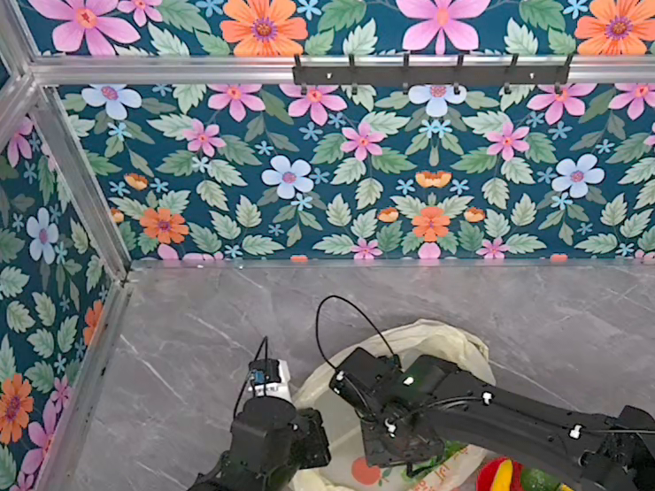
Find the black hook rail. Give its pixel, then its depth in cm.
(406, 75), 93.2 cm
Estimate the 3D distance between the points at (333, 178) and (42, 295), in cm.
50.7
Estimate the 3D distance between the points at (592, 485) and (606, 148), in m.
0.726
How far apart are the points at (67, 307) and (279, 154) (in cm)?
44.6
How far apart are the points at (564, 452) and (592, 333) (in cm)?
60.9
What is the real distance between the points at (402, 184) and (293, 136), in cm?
20.6
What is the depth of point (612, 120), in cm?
104.1
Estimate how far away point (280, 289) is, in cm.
119.5
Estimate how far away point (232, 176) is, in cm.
111.5
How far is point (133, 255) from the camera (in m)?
1.259
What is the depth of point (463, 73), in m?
0.931
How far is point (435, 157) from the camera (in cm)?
109.4
